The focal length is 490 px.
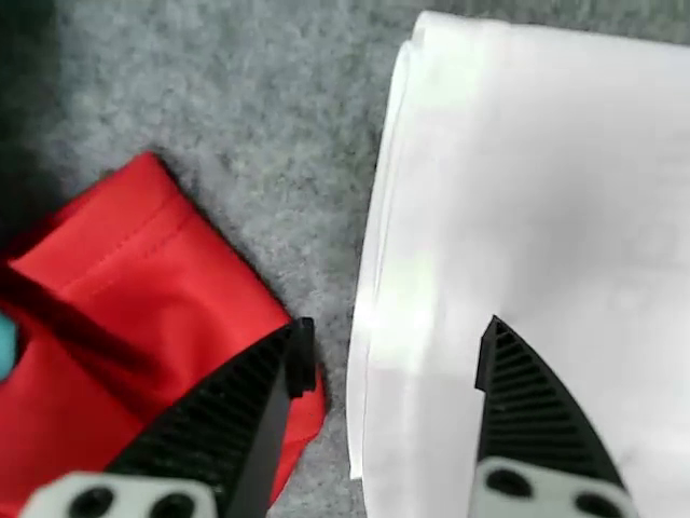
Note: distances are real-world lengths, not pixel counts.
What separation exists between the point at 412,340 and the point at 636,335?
6.6cm

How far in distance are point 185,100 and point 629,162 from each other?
111 millimetres

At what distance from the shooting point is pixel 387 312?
5.69 inches

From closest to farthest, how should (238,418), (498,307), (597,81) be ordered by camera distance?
(238,418) → (597,81) → (498,307)

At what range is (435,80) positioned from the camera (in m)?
0.117

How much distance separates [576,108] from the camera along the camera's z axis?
119mm

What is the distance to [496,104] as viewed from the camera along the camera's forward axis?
0.391 feet

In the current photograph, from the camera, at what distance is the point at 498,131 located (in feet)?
0.401

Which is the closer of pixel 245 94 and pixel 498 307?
pixel 245 94

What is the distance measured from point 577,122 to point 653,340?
7.2cm

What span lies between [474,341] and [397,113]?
0.070 meters

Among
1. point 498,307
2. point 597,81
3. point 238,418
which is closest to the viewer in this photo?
point 238,418

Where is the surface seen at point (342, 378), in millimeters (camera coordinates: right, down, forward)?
(3, 41, 159)

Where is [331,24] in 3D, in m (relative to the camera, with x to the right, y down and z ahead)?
(0.000, -0.050, 0.109)

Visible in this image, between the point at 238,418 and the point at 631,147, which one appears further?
the point at 631,147

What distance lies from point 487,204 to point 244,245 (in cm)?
6.7

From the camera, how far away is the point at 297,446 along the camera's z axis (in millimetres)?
162

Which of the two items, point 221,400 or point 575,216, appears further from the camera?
point 575,216

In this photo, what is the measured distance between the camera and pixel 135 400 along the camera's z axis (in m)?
0.151

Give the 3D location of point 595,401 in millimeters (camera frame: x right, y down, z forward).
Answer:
(82, 47, 153)

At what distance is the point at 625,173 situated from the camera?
4.95 inches

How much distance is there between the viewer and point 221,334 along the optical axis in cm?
14.5

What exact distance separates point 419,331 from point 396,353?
0.010 m
